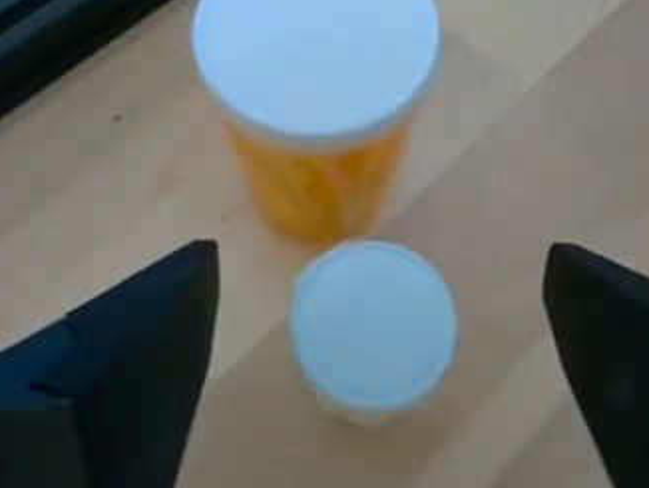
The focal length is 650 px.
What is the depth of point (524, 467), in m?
0.148
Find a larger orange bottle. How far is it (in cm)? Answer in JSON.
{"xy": [317, 74], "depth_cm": 11.5}
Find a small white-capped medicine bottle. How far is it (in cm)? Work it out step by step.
Location: (371, 331)
Edge pixels: (333, 248), (412, 406)
Apparent span = √((412 - 333)² + (406 - 248)²) = 177 px
Real span ≈ 2.7 cm
Depth = focal length × real span / apparent span = 650 × 2.7 / 177 = 9.9 cm
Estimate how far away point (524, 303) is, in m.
0.165
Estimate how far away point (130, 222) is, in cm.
17.3
